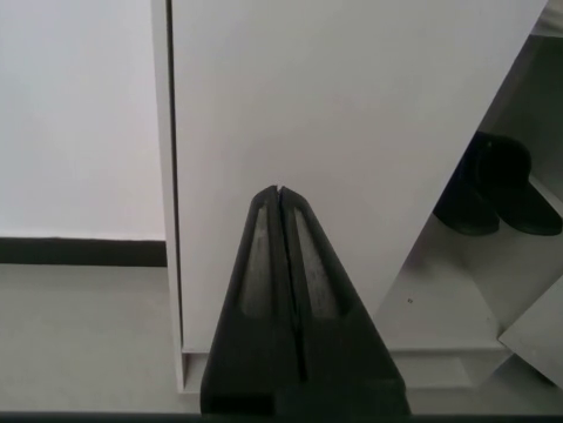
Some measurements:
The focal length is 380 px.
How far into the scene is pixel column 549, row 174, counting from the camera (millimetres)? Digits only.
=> 483
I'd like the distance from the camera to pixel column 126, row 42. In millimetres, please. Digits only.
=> 432
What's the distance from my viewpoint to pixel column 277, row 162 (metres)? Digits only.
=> 0.262
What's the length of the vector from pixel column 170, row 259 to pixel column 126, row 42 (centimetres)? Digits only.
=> 27.9
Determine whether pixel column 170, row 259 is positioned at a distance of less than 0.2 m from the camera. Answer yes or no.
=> no
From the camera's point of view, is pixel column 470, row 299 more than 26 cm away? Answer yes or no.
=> yes
